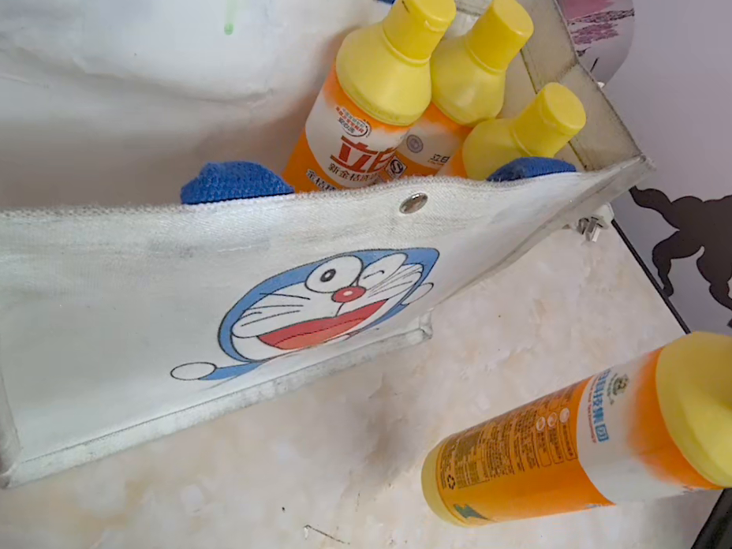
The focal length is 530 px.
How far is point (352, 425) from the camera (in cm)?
40.7
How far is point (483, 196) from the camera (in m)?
0.221
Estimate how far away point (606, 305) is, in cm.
61.3
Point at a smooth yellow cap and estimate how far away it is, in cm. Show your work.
Position in the image: (421, 15)
Edges: (395, 2), (443, 33)
Apparent span = √((443 - 395)² + (33 - 2)²) = 57 px
Physical span ≈ 2.6 cm
Distance = focal length × physical span / apparent span = 530 × 2.6 / 57 = 24.2 cm
